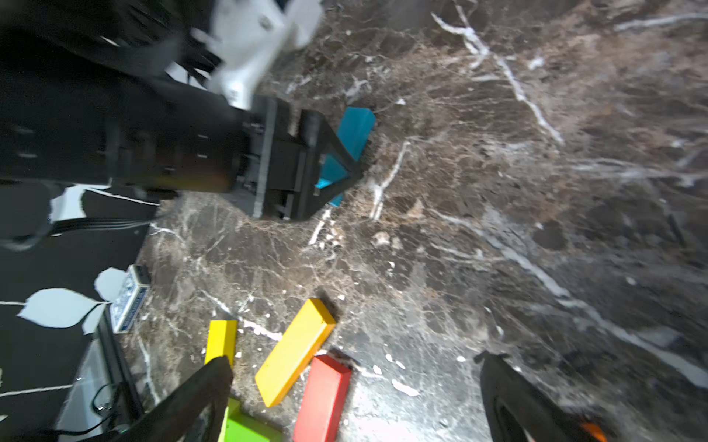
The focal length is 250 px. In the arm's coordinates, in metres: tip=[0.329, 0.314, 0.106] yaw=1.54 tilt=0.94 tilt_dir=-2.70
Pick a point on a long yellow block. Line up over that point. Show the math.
Long yellow block: pixel (295, 352)
Where the gripper would land: (424, 348)
Error right in the image ~ -0.106 m
Error up in the image ~ -0.007 m
Image right, in the arm's axes = (cos(yaw), sin(yaw)) = (cos(1.54), sin(1.54)) = (0.031, 1.000)
Image up, in the arm's axes = (-sin(yaw), cos(yaw)) = (-1.000, 0.031)
Move = error right * image right + error up * image up = -0.106 * (0.031, 1.000) + (-0.007) * (-1.000, 0.031) = (0.004, -0.106) m
Goal = tip + move = (0.329, 0.314) + (0.004, -0.106) = (0.333, 0.208) m
Length of the move = sqrt(0.004**2 + (-0.106)**2) = 0.106 m
Lined up to begin with (within 0.02 m)? 0.106 >= 0.02, so no
